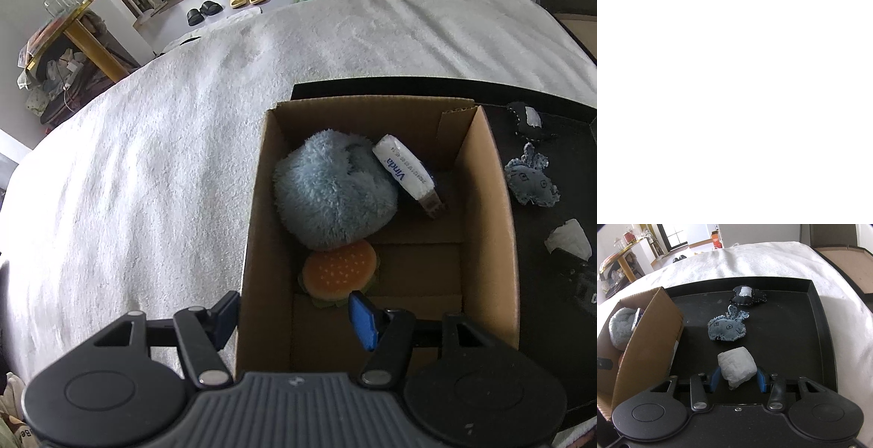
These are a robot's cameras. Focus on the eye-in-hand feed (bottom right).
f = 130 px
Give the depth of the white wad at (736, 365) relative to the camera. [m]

0.122 metres from the camera.

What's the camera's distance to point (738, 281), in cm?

23.5 centimetres from the camera.

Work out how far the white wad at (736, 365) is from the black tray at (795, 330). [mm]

Just about 113 millimetres.

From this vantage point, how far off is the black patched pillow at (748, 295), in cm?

21.7 centimetres.

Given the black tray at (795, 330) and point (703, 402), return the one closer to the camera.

Looks like point (703, 402).

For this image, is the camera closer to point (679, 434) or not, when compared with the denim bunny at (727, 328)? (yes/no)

Yes

